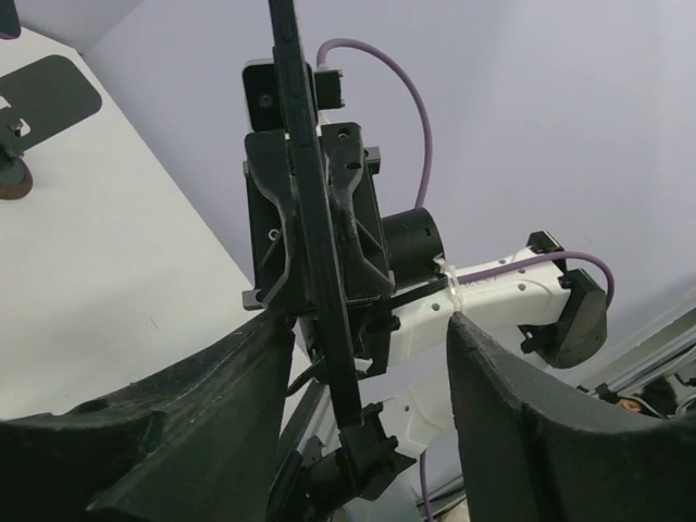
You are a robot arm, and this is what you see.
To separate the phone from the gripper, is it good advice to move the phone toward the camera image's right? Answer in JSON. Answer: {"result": "no"}
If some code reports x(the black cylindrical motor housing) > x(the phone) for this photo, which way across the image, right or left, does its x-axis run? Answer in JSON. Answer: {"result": "right"}
